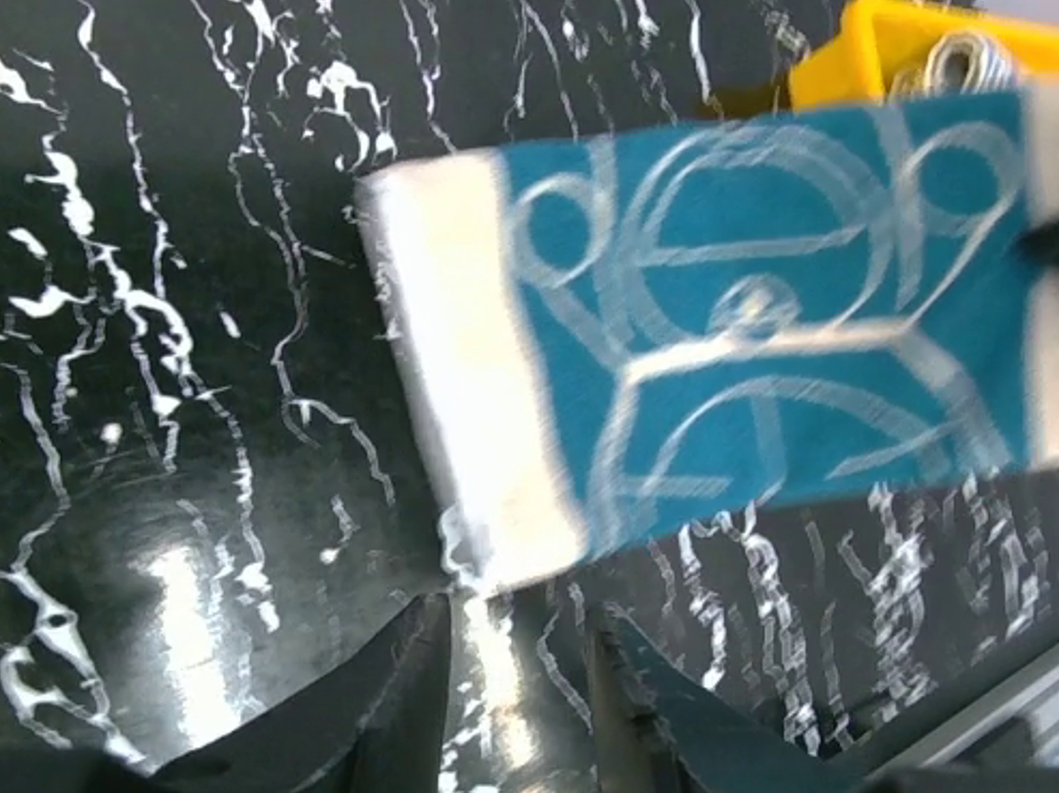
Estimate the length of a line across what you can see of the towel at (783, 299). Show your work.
Physical size ≈ 17.5 cm
Edge pixels: (743, 122), (829, 495)
Size in pixels = √((829 − 743)² + (495 − 122)²) = 383 px
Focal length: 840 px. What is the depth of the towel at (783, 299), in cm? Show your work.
Distance = focal length × physical size / size in pixels = 840 × 17.5 / 383 = 38.4 cm
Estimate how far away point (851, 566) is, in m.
0.519
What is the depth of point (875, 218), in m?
0.386
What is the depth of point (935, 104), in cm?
37.2
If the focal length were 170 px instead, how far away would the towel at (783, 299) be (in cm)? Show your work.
Distance = focal length × physical size / size in pixels = 170 × 17.5 / 383 = 7.8 cm
